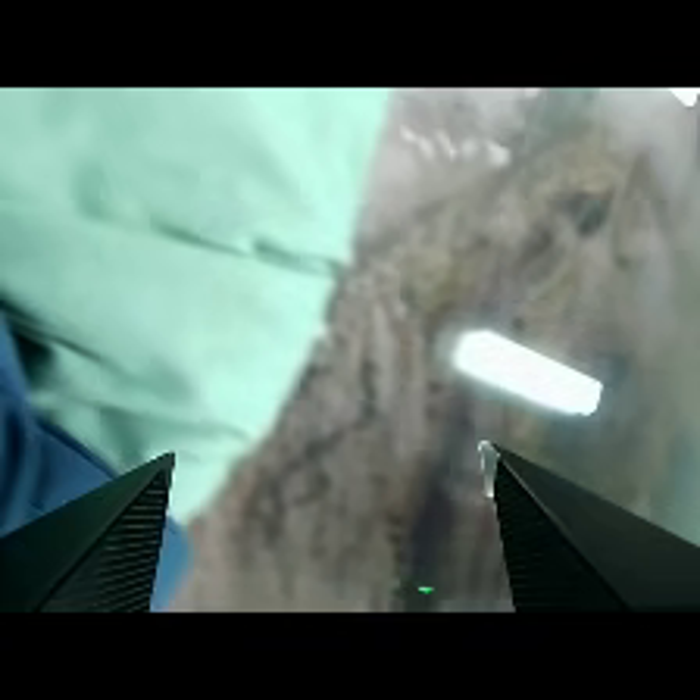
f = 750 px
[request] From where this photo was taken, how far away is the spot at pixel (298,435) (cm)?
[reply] ~33 cm
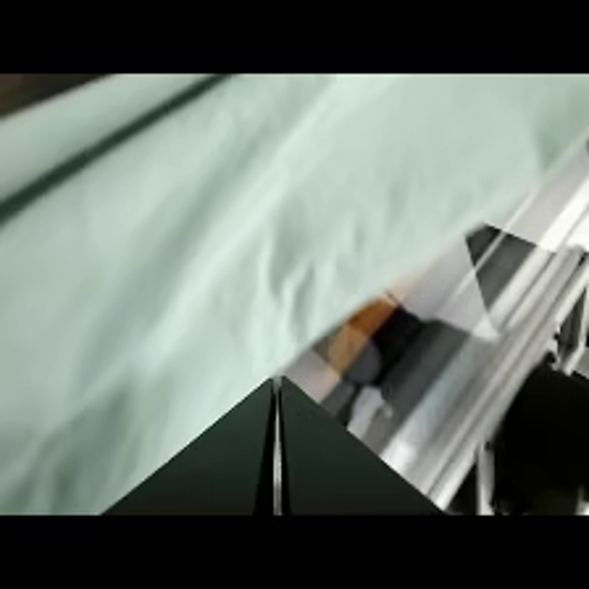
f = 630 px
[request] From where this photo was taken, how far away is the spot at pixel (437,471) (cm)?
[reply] ~49 cm
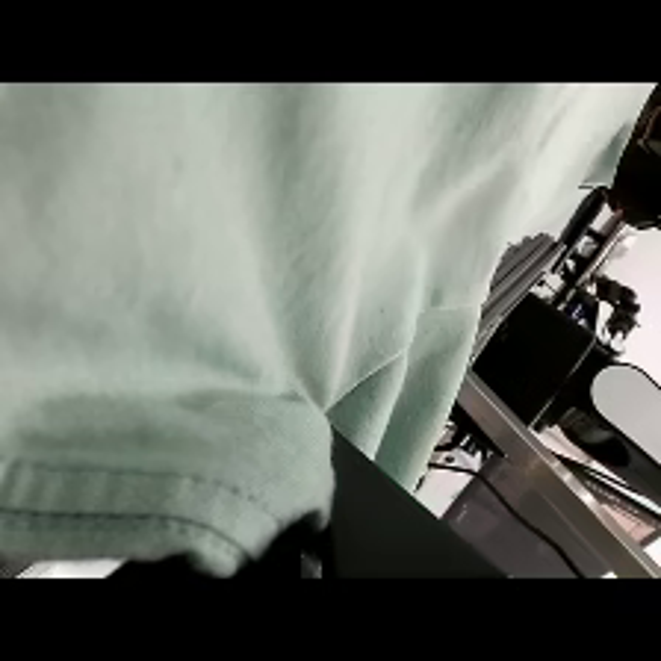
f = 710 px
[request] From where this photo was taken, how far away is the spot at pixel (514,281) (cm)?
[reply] ~62 cm
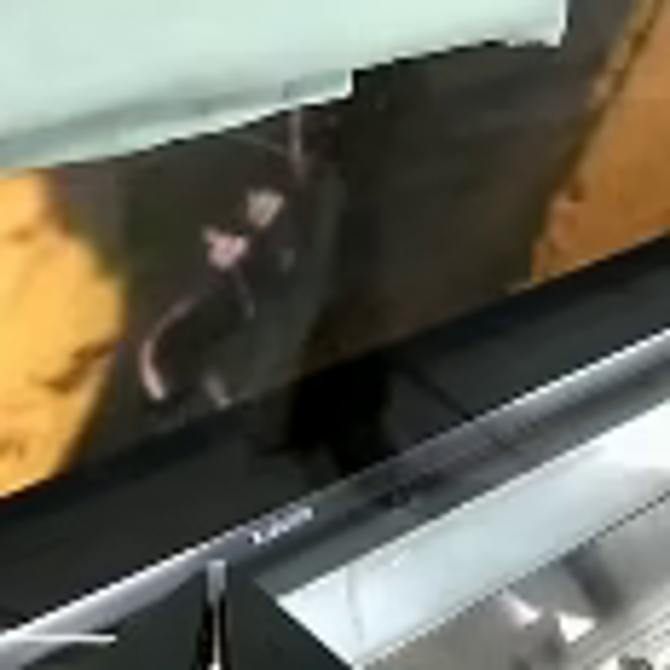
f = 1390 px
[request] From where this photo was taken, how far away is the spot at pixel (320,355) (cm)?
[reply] ~51 cm
